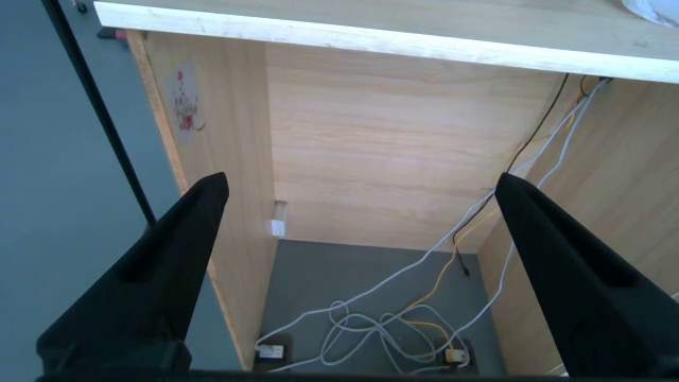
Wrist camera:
As far as I can tell, the spot at (418,178) is 108.8 centimeters from the camera.
Taking depth into account, the spot at (228,344) and the spot at (649,170) are 107.0 centimeters apart.
The distance from the camera to the spot at (76,282) is 115.9 centimeters.
